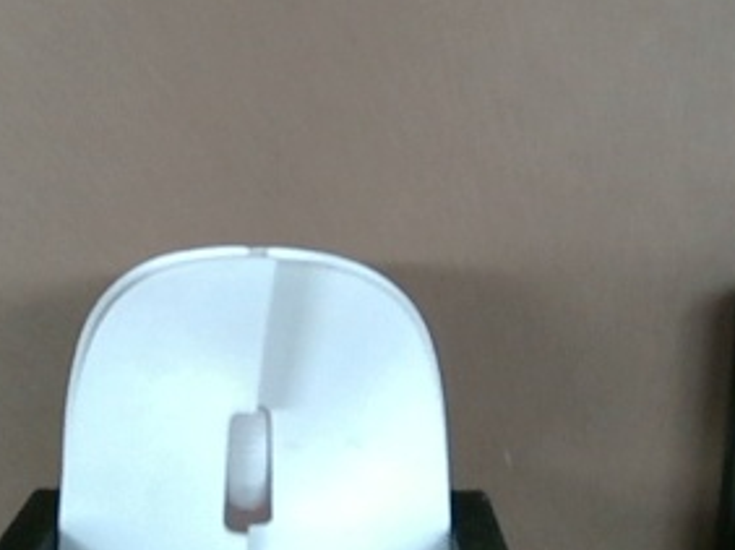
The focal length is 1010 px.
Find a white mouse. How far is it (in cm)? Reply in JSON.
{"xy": [254, 465], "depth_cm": 13.7}
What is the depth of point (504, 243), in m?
0.183
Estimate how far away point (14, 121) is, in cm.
18.5
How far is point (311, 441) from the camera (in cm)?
13.8
